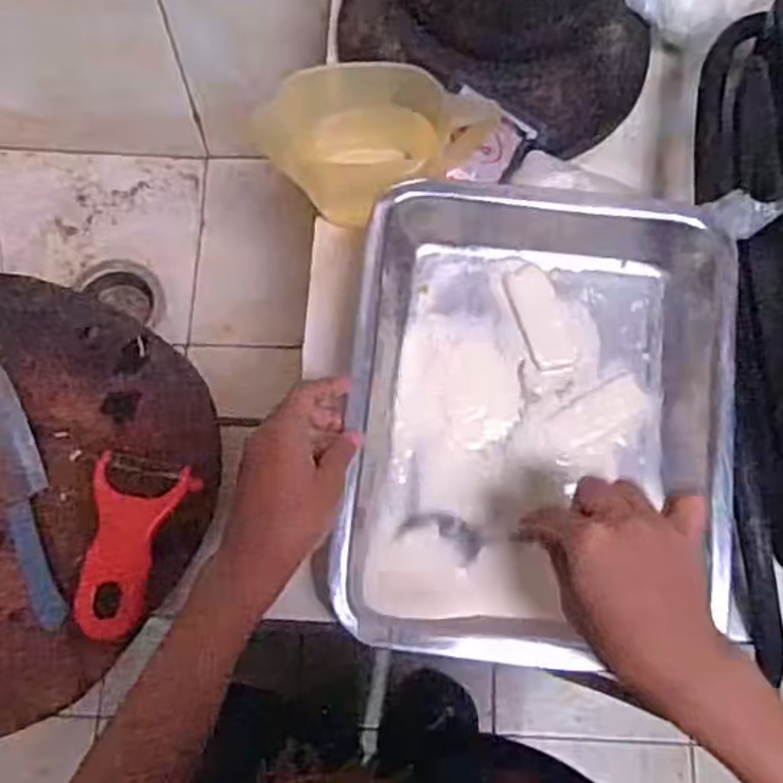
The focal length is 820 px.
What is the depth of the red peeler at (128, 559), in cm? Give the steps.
Endpoints: (110, 453), (77, 626)
True size ≈ 10.9 cm
Size in the image = √((110 − 77)² + (626 − 453)²) = 176 px
Depth = focal length × true size ÷ size in the image = 820 × 10.9 ÷ 176 = 50.8 cm
